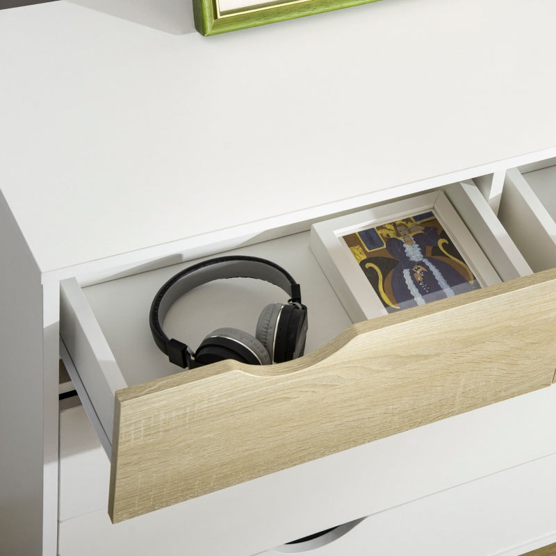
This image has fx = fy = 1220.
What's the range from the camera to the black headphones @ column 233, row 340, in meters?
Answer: I'd say 1.207 m.
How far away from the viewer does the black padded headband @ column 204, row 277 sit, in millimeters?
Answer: 1334 mm.
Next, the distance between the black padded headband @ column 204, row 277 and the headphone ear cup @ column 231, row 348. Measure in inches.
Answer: Estimated: 6.0 in.
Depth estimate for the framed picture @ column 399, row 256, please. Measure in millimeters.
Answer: Looks like 1366 mm.
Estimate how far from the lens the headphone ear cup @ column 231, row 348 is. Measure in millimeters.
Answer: That's 1205 mm.
